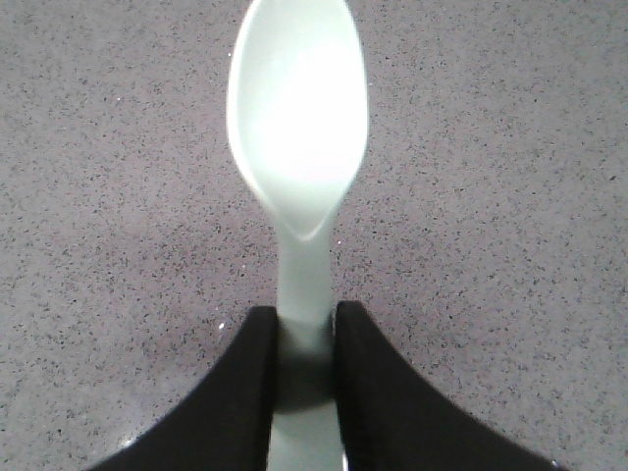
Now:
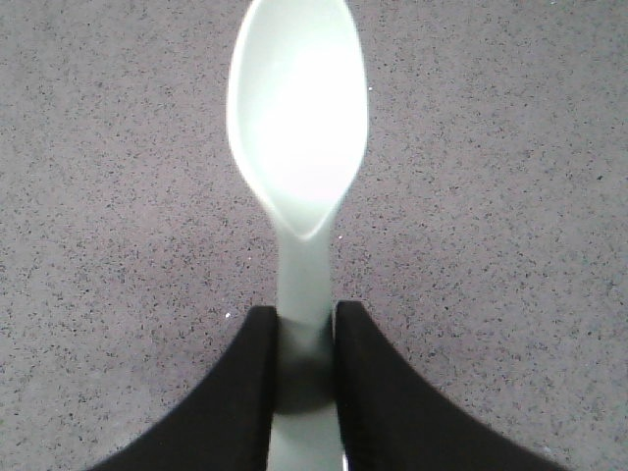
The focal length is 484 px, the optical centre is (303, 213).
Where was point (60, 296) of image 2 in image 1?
[46, 307]
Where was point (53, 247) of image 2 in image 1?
[38, 255]
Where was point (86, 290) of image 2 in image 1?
[74, 301]
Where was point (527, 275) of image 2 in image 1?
[535, 282]
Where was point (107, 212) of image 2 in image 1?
[94, 218]
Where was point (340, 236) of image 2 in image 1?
[338, 242]
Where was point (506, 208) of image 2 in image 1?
[514, 211]
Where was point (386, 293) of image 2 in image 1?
[387, 302]
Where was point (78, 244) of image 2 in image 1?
[65, 252]
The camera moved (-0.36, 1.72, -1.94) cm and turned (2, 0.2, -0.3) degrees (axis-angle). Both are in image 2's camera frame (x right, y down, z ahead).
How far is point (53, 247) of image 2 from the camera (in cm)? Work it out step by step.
In image 1: (38, 255)
Lens distortion: small
With the camera's turn undone = (38, 255) rotated by (-2, -0.2, 0.3) degrees = (35, 271)
Shift in y = 271 − 247 = 24 px
Pixels from centre = 271 − 213 = 58 px
Depth = (focal length × move down − pixels from centre × move ahead) ÷ shift = (484 × 1.72 − 58 × (-1.94)) ÷ 24 = (832.48 − (-112.52)) ÷ 24 = 945 ÷ 24 = 39.4 cm
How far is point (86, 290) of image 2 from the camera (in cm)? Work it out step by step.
In image 1: (74, 301)
Lens distortion: small
With the camera's turn undone = (74, 301) rotated by (-2, -0.2, 0.3) degrees = (70, 318)
Shift in y = 318 − 290 = 28 px
Pixels from centre = 318 − 213 = 105 px
Depth = (focal length × move down − pixels from centre × move ahead) ÷ shift = (484 × 1.72 − 105 × (-1.94)) ÷ 28 = (832.48 − (-203.7)) ÷ 28 = 1036.18 ÷ 28 = 37.0 cm
